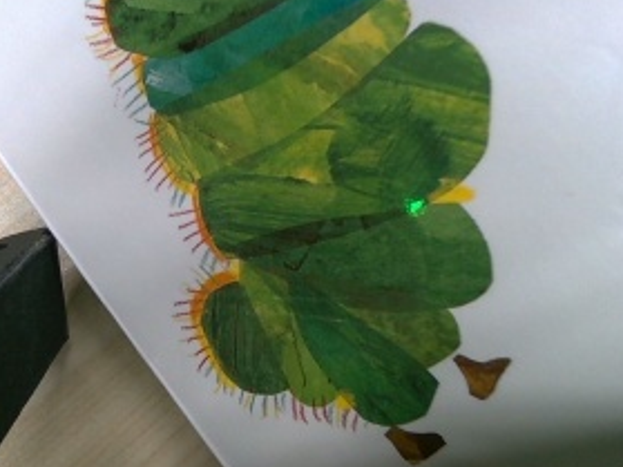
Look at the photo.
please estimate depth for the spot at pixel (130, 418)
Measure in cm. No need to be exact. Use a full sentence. Looking through the camera, the spot at pixel (130, 418) is about 10 centimetres away.
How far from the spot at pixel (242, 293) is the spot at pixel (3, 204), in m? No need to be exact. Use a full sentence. The distance separating the spot at pixel (3, 204) and the spot at pixel (242, 293) is roughly 0.06 metres.
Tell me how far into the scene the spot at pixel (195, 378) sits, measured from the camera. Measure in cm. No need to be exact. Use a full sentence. From the viewpoint of this photo, the spot at pixel (195, 378) is 7 centimetres away.
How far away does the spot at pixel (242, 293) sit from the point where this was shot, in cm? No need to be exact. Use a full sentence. Looking through the camera, the spot at pixel (242, 293) is about 7 centimetres away.
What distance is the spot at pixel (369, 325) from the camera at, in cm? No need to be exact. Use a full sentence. The camera is separated from the spot at pixel (369, 325) by 7 centimetres.
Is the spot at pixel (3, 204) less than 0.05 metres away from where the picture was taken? nope
